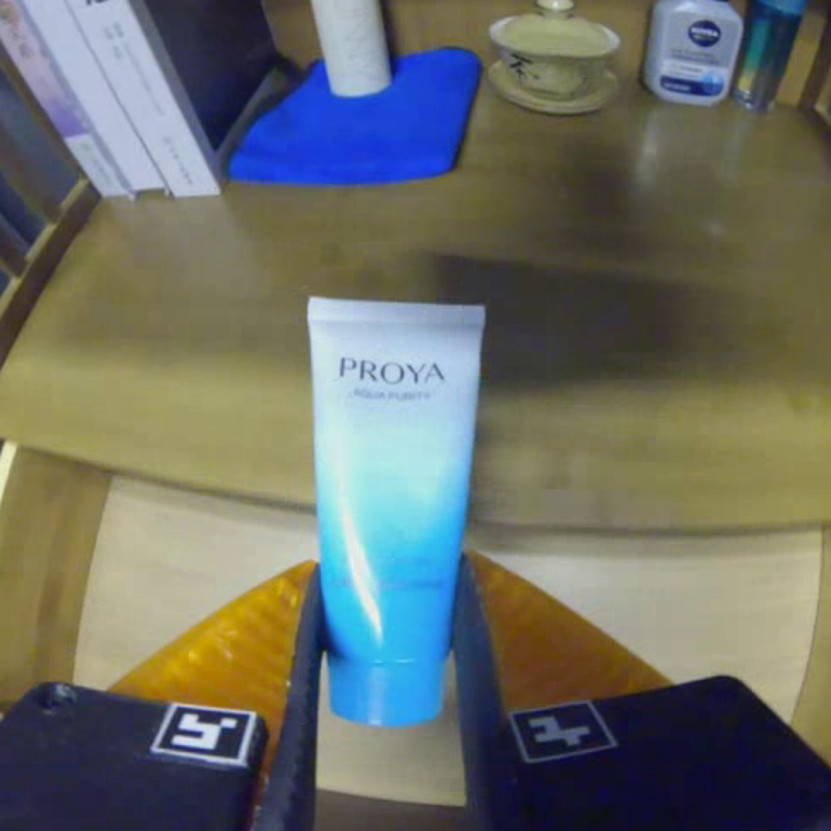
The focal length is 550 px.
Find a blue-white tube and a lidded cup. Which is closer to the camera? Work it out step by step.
Blue-white tube: at (395, 495), depth: about 11.6 cm
Lidded cup: at (555, 50), depth: about 26.7 cm
Comparison: 11.6 < 26.7
Answer: blue-white tube
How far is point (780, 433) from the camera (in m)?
0.190
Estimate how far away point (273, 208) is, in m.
0.300
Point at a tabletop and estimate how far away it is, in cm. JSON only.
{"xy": [246, 357], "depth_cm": 24.4}
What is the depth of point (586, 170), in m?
0.282
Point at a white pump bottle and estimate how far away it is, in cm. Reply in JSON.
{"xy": [347, 4], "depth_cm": 27.5}
